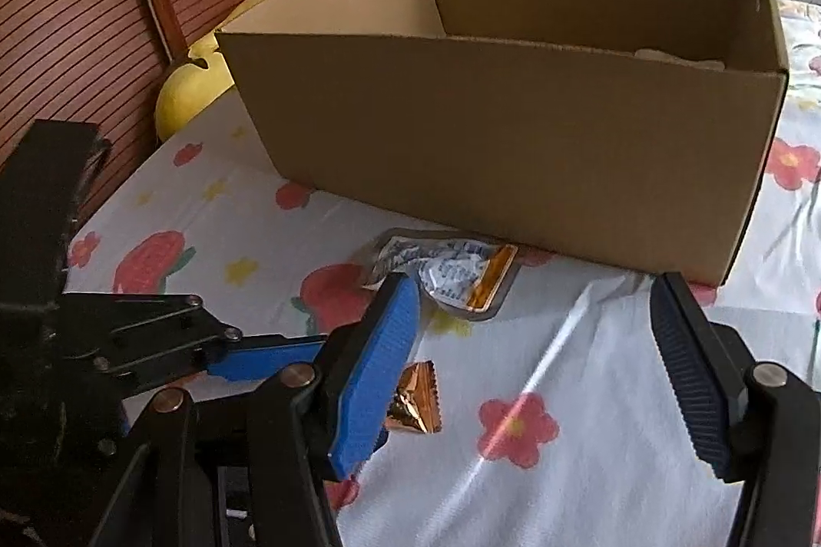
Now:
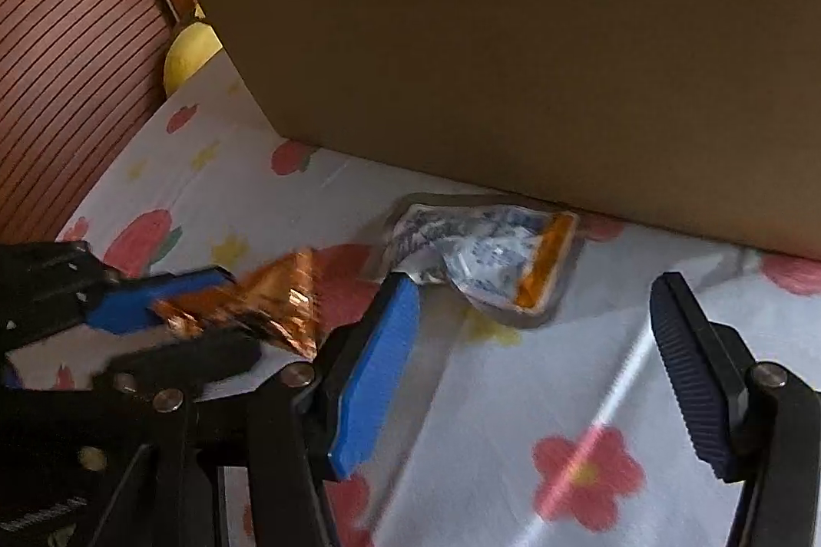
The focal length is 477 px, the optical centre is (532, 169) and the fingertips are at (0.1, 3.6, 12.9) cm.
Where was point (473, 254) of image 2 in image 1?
[439, 270]
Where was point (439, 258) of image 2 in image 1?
[415, 272]
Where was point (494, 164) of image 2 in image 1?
[458, 210]
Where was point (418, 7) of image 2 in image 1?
[410, 96]
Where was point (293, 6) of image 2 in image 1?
[314, 84]
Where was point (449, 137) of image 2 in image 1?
[424, 187]
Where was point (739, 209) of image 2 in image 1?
[634, 244]
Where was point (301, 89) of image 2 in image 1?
[309, 143]
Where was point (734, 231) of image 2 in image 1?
[633, 260]
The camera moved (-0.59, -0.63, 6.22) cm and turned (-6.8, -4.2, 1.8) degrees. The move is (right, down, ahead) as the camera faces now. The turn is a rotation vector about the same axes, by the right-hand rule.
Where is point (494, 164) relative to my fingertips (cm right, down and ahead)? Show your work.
Match in image 1: (458, 210)
Lens distortion: small
Corrected for the turn = (458, 210) rotated by (6.8, 4.2, -1.8) degrees = (494, 155)
Disparity in y = 155 - 164 = -9 px, too small to triangulate
Depth ≈ 17.3 cm
Right of the camera = (x - centre x) · depth / focal length = (494 - 532) · 17.3 / 477 = -1.4 cm
Down from the camera = (y - centre y) · depth / focal length = (164 - 169) · 17.3 / 477 = -0.2 cm
From the fingertips = (right, down, depth) - fingertips = (-1.4, -0.2, 17.3) - (0.1, 3.6, 12.9) = (-1.5, -3.8, 4.4) cm
If I closed now, would that point be between the fingertips? no
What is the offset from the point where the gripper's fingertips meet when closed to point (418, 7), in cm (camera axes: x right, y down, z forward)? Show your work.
Match in image 1: (410, 96)
Lens distortion: too large to triangulate
Depth ≈ 12.4 cm
Right of the camera ≈ -3.2 cm
Down from the camera ≈ -4.5 cm
From the fingertips = (right, down, depth) - fingertips = (-3.2, -4.5, 12.4) - (0.1, 3.6, 12.9) = (-3.3, -8.1, -0.5) cm
If I closed now, would that point be between the fingertips? no
